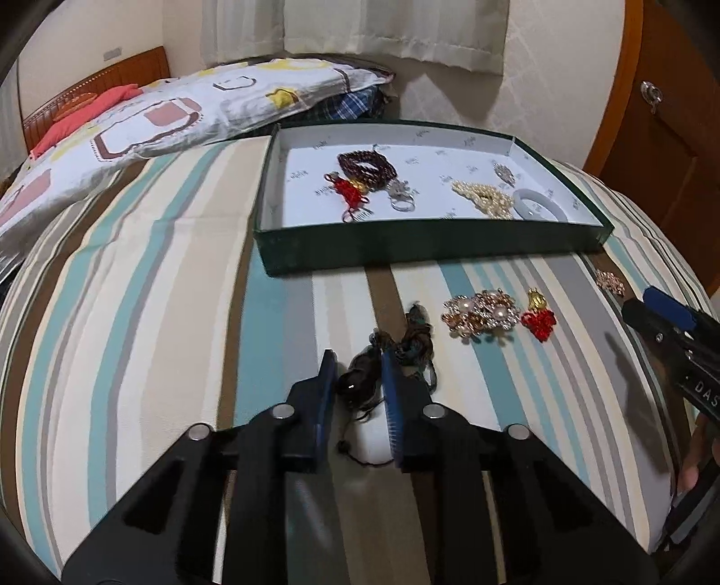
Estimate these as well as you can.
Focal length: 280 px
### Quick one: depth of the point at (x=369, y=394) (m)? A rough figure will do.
0.11

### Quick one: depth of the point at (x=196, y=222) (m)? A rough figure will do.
0.19

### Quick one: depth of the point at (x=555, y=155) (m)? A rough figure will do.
0.63

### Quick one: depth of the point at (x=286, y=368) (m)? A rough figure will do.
0.13

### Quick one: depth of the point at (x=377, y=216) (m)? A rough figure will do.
0.21

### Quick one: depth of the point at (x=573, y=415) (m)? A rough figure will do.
0.11

